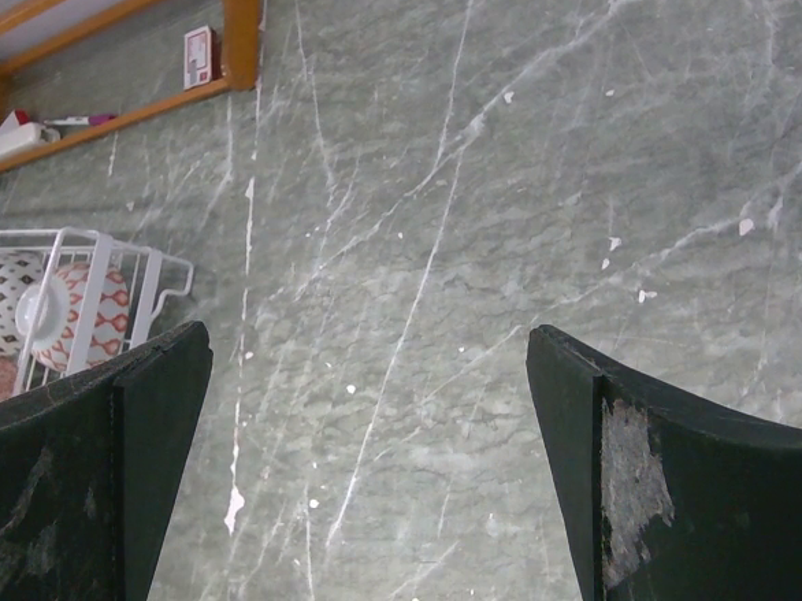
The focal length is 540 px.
Exercise: find the lateral displacement from the fingertips to the white dish rack near (156,275). [centimeters] No need to be exact. Return JSON. Count right as positive.
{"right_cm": -21}
Report the distance the white dish rack near (156,275) lies ahead of the fingertips along the gripper's heading. [centimeters] No need to be exact. Return JSON.
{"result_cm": 23}
